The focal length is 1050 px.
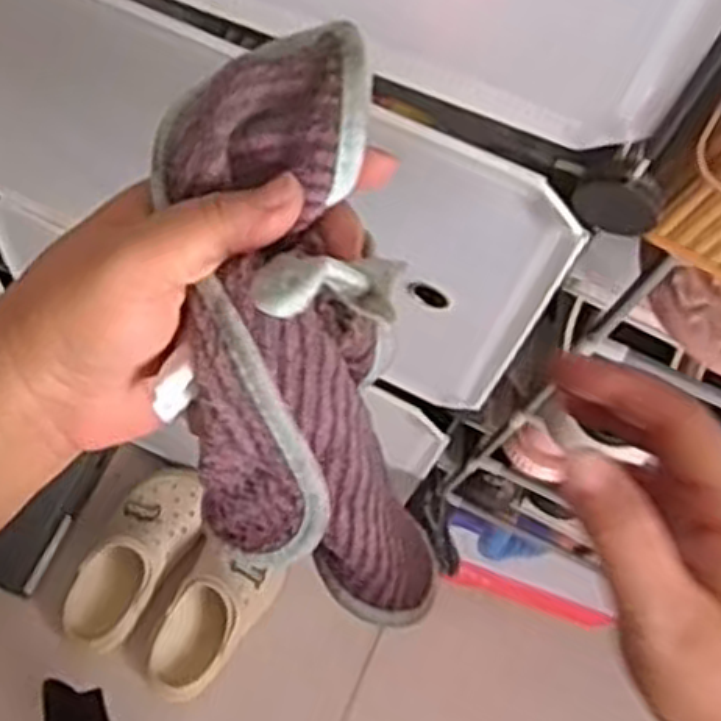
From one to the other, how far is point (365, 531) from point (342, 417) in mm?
56

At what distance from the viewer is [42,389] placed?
30.3 cm

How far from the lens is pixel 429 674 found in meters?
1.267

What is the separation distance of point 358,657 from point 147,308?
107.5 cm

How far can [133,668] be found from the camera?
1.234 m

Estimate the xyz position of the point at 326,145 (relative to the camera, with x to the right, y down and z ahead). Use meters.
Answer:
(-0.010, -0.061, 0.297)

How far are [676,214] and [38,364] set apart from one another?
0.971 feet

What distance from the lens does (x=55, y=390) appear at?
30.3cm

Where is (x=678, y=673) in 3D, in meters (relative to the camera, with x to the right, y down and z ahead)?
(0.087, 0.086, 0.306)

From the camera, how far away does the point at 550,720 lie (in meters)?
1.189

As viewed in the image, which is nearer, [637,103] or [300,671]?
[637,103]

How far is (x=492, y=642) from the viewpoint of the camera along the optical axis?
1248 millimetres

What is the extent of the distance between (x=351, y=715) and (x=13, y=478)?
1037 millimetres

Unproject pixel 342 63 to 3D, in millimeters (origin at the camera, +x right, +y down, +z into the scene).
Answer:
(-5, -86, 300)

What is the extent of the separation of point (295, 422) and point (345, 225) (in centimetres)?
6.1

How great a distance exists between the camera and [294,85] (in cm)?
30.1

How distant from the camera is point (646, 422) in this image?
33.6 centimetres

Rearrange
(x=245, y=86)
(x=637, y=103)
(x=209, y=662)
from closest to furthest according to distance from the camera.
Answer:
1. (x=245, y=86)
2. (x=637, y=103)
3. (x=209, y=662)

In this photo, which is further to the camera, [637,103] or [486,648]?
[486,648]

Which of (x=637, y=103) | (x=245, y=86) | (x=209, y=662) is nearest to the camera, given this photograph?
(x=245, y=86)

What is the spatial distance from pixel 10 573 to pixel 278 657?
1.142 ft

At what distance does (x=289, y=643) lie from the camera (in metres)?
1.321

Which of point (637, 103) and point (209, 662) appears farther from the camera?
point (209, 662)
